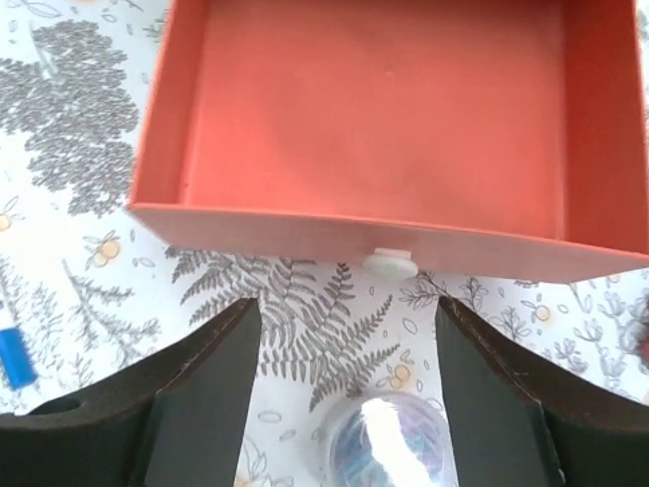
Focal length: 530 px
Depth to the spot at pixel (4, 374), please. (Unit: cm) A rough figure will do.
28 cm
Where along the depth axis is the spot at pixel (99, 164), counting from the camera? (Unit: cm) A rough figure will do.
31 cm
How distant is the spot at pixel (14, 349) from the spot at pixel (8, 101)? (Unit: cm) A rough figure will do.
15 cm
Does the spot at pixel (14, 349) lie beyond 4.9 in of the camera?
yes
